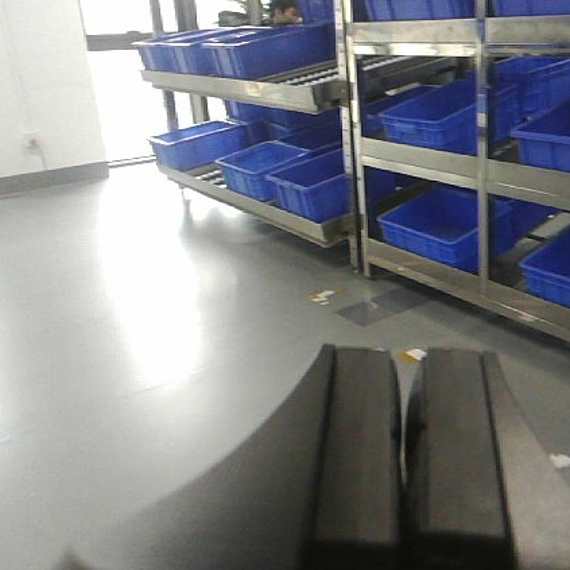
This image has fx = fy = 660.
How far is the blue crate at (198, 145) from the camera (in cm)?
345.6
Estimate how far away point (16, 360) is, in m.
2.094
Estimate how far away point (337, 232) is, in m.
2.593
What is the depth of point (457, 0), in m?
1.877
